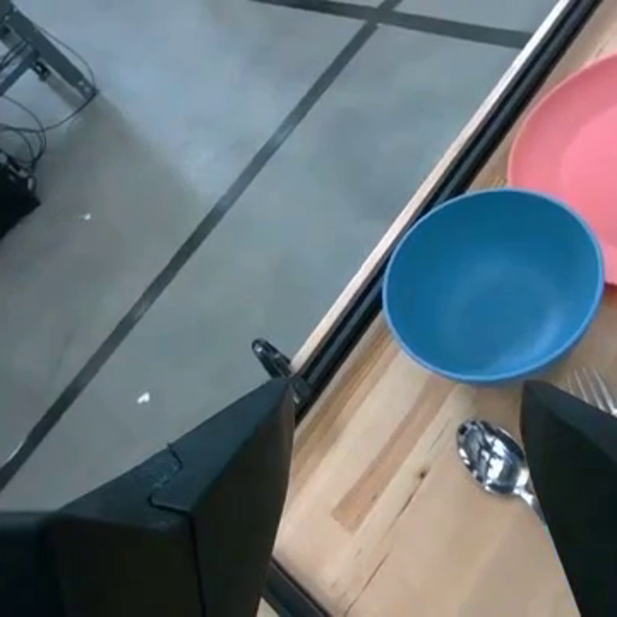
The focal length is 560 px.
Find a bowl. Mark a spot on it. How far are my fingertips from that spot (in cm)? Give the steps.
Where the fingertips would meet: pixel (416, 410), depth ≈ 11.0 cm
Bowl: pixel (492, 275), depth ≈ 43.7 cm
Forward = object depth - fingertip depth = 43.7 - 11.0 = 32.7 cm
Right of the fingertips ≈ 9.0 cm
Down from the fingertips ≈ -4.9 cm
Straight-line distance = √(forward² + right² + down²) = √(32.7² + 9.0² + (-4.9)²) = 34.3 cm
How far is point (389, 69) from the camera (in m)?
1.935
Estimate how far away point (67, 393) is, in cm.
180.8
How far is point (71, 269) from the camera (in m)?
2.099
